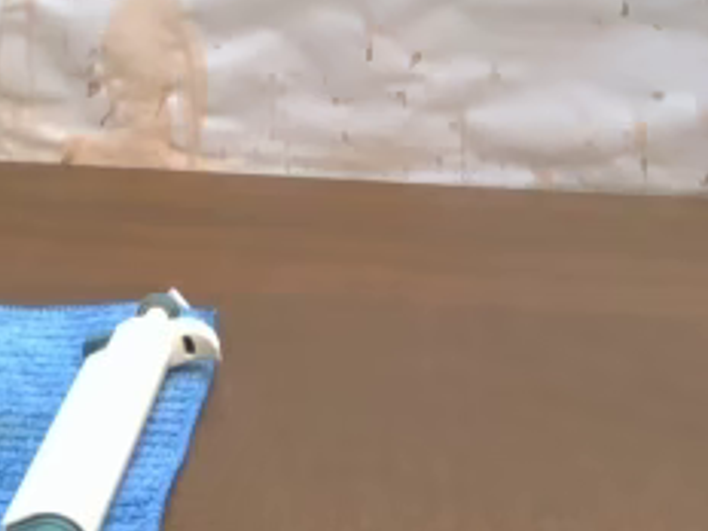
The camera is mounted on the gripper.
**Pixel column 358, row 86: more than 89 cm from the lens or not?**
No.

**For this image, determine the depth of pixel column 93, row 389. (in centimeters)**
38.5 cm.

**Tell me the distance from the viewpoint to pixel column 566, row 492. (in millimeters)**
381 mm.

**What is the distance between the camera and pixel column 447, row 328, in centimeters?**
48.0 cm.

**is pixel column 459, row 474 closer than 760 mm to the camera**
Yes.

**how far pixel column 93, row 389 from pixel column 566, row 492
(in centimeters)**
18.7 cm.

